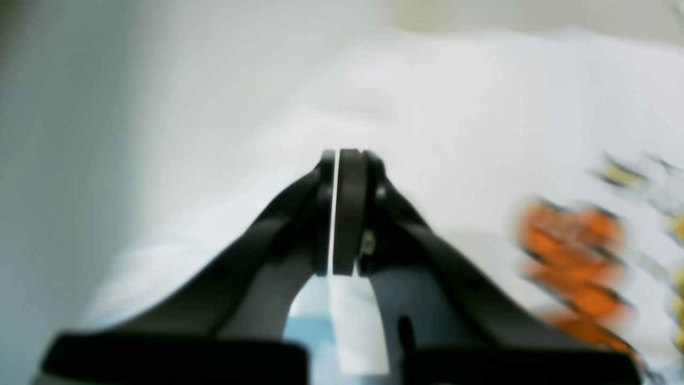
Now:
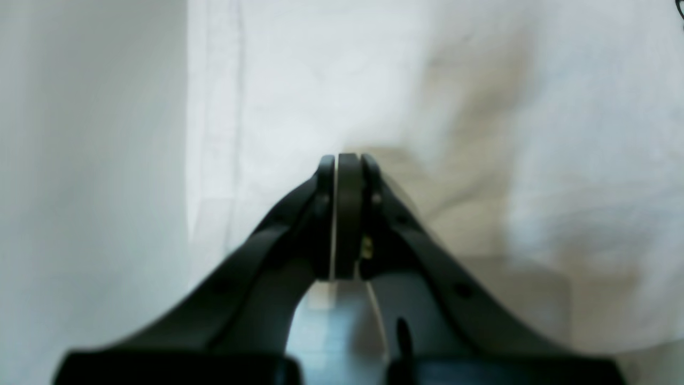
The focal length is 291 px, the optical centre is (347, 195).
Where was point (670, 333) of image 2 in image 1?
out of view
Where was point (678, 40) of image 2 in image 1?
out of view
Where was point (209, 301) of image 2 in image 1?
on the gripper
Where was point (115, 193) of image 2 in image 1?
out of view
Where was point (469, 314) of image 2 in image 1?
on the gripper
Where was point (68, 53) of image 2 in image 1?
out of view
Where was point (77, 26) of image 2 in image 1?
out of view
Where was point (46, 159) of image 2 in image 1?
out of view
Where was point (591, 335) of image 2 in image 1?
out of view
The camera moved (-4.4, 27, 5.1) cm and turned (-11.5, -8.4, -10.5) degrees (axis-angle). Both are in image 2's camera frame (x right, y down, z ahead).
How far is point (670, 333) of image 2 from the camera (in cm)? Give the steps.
Same point in image 1: out of view, so can't triangulate
Depth ≈ 11.8 cm
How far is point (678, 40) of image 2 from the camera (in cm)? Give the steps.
Same point in image 1: out of view, so can't triangulate
Depth ≈ 12.4 cm
